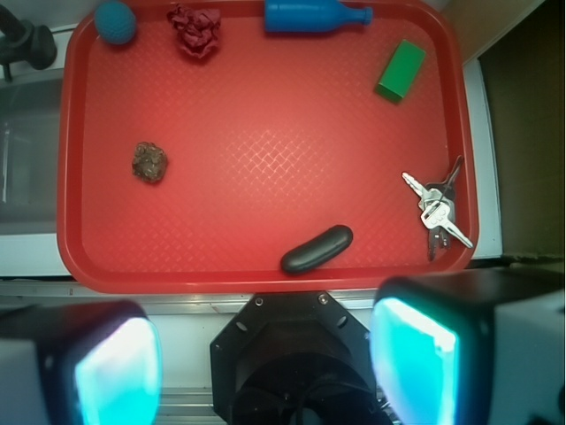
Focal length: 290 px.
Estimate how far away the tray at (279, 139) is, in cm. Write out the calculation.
True size ≈ 42.1 cm
Edge pixels: (60, 146), (470, 146)
Size in the image = 470 − 60 = 410 px
Depth = focal length × true size ÷ size in the image = 290 × 42.1 ÷ 410 = 29.8 cm
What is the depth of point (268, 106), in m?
0.299
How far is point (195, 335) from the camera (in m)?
0.295
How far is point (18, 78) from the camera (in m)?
0.320
